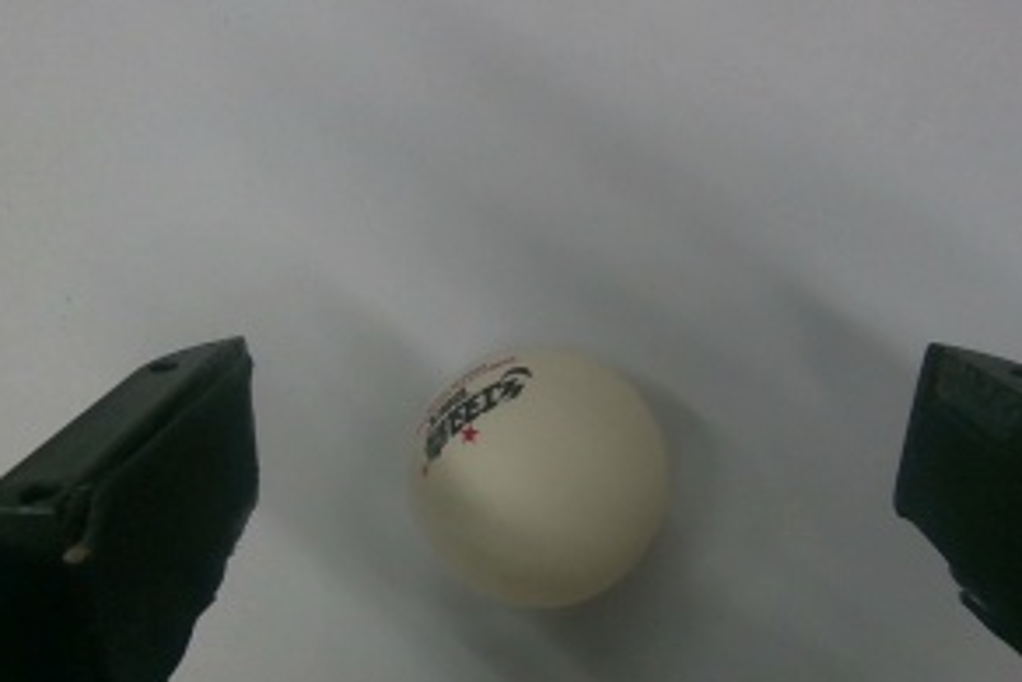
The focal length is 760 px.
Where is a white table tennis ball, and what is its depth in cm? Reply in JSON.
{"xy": [540, 470], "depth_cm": 10.3}
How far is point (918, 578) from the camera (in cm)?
13.6
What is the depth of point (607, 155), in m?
0.158
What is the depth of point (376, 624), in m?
0.135
